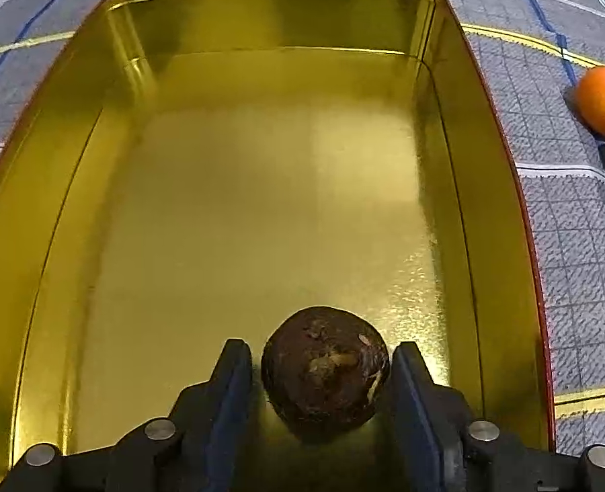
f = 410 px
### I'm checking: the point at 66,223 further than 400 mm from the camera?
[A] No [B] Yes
[A] No

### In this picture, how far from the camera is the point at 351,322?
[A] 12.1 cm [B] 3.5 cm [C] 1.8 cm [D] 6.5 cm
[A] 12.1 cm

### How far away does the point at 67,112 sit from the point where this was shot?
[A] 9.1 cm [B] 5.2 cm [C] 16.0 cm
[C] 16.0 cm

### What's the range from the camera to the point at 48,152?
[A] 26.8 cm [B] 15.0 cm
[B] 15.0 cm

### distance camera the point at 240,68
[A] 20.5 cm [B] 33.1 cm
[A] 20.5 cm

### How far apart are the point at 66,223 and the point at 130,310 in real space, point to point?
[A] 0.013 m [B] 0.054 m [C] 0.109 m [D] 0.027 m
[B] 0.054 m

